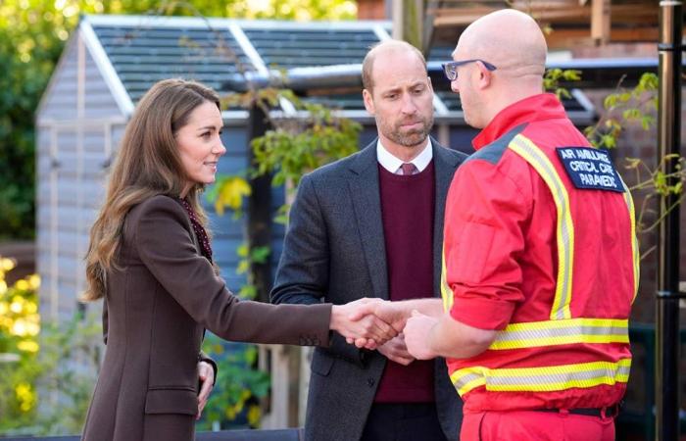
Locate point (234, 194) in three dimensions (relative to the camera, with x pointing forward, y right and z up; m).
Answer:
(15.22, -0.68, 0.16)

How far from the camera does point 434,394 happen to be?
703 cm

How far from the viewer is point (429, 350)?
559 cm

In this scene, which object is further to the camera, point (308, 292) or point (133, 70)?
point (133, 70)

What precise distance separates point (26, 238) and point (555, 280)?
34317 mm

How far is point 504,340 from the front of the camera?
211 inches

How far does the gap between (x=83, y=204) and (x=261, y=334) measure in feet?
41.6

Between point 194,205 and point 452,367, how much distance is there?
4.08 feet

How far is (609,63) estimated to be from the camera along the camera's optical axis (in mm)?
11539

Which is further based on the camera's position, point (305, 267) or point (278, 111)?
point (278, 111)

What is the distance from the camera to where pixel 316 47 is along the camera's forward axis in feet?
60.6

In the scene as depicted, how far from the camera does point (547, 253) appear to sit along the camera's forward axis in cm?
524

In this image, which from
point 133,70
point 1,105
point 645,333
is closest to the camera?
point 645,333

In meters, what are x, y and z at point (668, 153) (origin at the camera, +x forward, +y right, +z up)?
(8.40, 1.13, 0.23)

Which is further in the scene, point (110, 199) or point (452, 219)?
point (110, 199)

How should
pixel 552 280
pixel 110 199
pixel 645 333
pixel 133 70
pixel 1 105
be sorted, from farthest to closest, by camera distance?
pixel 1 105 → pixel 133 70 → pixel 645 333 → pixel 110 199 → pixel 552 280

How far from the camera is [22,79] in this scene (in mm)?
38000

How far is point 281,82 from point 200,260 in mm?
7567

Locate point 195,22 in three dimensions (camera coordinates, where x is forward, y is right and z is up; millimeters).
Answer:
(18937, -1155, 1555)

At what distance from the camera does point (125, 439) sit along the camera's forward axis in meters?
6.06

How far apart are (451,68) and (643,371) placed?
9.29 m

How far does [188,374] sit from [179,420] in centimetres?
14

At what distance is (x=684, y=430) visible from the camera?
548 inches
